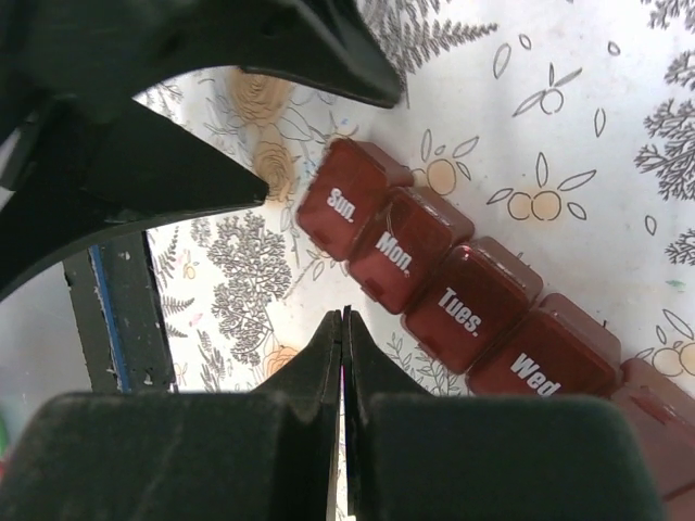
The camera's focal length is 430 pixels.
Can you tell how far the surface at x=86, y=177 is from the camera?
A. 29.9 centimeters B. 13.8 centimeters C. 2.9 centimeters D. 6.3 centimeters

B. 13.8 centimeters

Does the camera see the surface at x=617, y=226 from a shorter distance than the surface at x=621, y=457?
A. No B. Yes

A. No

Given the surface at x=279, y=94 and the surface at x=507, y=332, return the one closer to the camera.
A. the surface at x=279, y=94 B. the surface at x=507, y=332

B. the surface at x=507, y=332

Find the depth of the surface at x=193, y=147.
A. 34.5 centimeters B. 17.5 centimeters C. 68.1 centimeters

B. 17.5 centimeters

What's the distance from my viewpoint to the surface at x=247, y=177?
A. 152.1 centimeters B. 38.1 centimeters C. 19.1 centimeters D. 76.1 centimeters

C. 19.1 centimeters

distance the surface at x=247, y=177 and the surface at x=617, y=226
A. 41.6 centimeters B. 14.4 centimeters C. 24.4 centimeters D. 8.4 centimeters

B. 14.4 centimeters

